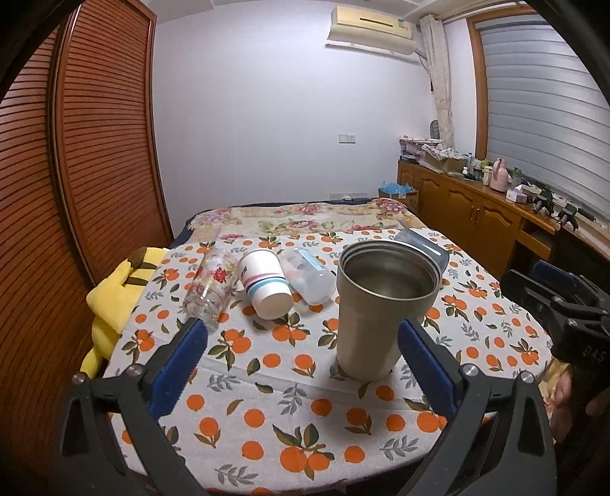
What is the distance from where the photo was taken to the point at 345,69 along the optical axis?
1.715 metres

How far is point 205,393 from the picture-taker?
203mm

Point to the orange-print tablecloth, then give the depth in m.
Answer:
(297, 420), 0.185 m

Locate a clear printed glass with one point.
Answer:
[210,286]

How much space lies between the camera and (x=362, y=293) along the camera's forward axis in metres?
0.159

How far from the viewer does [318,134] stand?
6.646ft

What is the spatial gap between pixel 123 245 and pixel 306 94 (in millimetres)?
1949

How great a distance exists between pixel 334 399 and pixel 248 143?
7.177 feet

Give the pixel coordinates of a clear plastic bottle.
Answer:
(309,279)

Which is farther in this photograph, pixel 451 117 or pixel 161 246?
pixel 451 117

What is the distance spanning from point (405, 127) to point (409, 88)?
1.526 feet

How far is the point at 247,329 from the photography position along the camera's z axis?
0.293 meters

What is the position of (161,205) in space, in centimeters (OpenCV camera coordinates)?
(-82.1, -28.2, 115.7)

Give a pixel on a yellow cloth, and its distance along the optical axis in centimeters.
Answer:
(111, 298), 41.6 centimeters

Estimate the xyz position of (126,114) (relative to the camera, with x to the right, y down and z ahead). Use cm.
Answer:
(-80.8, -63.7, 69.2)

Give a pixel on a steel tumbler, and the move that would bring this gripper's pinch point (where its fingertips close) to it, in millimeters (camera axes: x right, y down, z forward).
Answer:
[385,305], offset (57, 1, 22)

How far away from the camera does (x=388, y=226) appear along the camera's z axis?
124.4 centimetres

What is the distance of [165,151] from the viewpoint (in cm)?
184.0

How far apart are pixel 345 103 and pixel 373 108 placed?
30.3 centimetres

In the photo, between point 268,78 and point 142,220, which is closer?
point 142,220

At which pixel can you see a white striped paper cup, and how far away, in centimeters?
(265, 284), 29.2 centimeters

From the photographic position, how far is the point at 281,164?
2120 mm

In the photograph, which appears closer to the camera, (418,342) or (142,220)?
(418,342)
